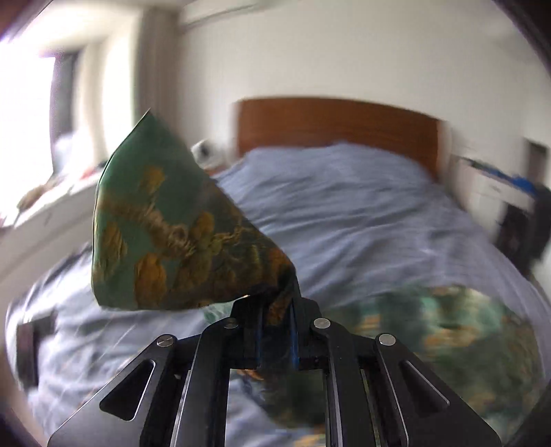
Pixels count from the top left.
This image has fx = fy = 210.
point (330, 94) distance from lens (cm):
149
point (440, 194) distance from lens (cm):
111
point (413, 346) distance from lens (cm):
26
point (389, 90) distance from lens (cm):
132
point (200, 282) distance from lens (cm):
7
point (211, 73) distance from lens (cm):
164
